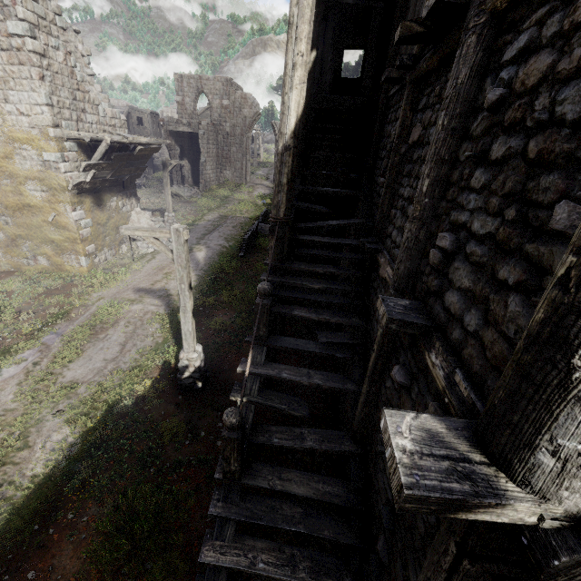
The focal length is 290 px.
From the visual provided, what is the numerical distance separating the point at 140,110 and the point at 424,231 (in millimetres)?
42876

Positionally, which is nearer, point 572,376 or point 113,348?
point 572,376

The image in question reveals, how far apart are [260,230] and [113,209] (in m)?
9.40

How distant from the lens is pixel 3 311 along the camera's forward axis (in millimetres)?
11547

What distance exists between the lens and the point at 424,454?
4.96 ft

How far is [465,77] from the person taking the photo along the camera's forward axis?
8.95 feet

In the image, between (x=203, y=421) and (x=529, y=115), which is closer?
(x=529, y=115)

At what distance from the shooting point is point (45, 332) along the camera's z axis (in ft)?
34.1

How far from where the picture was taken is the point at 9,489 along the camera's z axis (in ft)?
19.4

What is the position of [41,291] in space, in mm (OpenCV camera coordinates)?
(-11058, 60, 12891)

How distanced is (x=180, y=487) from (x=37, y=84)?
591 inches

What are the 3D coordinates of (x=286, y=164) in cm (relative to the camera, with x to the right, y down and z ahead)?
(-8, -242, 559)

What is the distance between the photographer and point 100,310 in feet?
37.8

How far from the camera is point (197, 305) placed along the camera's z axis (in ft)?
41.9

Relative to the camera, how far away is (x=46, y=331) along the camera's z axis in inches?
410

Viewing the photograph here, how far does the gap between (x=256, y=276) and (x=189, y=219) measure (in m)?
11.0

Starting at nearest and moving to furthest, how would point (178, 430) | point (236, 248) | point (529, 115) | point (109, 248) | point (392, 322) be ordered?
point (529, 115)
point (392, 322)
point (178, 430)
point (109, 248)
point (236, 248)

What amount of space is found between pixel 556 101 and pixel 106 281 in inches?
605

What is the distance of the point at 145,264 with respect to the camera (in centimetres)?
1567

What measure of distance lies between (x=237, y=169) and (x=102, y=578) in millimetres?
35846

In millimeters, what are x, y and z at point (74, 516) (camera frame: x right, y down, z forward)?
(-4221, 4417, 5688)

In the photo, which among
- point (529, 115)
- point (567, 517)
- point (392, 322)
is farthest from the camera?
point (392, 322)

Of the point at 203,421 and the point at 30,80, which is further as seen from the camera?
the point at 30,80
